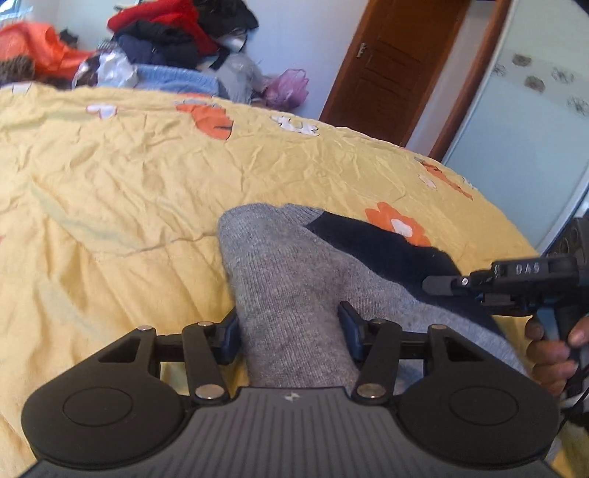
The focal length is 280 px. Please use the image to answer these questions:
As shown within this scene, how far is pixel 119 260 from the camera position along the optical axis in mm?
149

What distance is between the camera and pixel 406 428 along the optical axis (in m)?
0.044

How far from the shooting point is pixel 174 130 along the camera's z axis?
309 mm

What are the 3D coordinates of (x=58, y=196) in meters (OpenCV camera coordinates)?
(-0.186, -0.038, 0.159)

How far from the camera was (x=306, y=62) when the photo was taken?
183.6cm

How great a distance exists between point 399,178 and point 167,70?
0.654 m

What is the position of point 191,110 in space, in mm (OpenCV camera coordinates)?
(-157, -213, 379)

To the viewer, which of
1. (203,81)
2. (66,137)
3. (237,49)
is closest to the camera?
(66,137)

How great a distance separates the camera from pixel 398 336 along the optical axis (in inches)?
3.49

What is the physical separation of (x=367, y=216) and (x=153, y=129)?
0.283 metres

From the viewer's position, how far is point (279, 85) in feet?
5.494

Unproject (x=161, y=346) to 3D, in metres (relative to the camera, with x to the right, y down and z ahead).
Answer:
(-0.047, 0.037, 0.087)

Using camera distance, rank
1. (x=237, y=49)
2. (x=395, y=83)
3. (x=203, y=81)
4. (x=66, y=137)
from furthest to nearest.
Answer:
(x=395, y=83) > (x=237, y=49) > (x=203, y=81) > (x=66, y=137)

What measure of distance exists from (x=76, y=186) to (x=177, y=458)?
22.8 cm

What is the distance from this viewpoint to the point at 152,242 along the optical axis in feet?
0.557

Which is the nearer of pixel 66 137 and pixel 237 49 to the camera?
pixel 66 137

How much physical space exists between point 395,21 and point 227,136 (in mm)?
2294

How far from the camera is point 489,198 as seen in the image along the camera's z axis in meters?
0.977

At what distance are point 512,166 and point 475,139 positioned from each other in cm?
28.8

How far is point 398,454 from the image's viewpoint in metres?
0.038

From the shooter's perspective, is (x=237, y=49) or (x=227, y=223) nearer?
(x=227, y=223)

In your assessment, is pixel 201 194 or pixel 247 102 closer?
pixel 201 194

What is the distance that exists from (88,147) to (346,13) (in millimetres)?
2281
